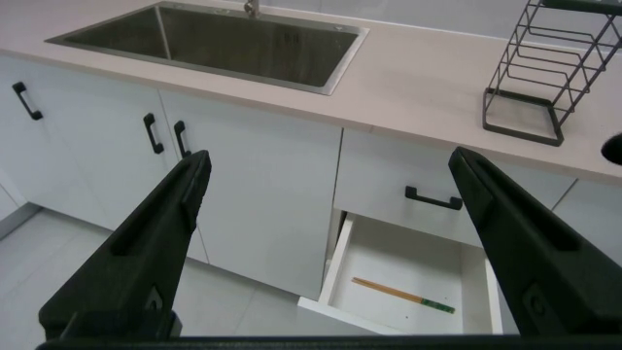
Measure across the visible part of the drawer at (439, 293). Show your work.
Actual size ≈ 32.6 cm
Edges: (331, 264), (499, 309)
Size in pixels = √((499 - 331)² + (309 - 264)²) = 174 px
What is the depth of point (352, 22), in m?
0.97
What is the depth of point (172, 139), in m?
0.72
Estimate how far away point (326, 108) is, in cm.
56.1
